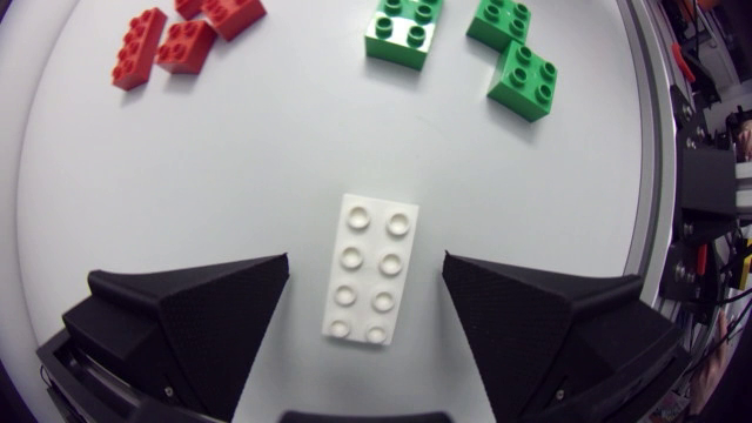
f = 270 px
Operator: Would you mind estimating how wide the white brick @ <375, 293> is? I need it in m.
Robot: 0.031 metres
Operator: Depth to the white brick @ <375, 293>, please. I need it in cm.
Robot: 10.1 centimetres
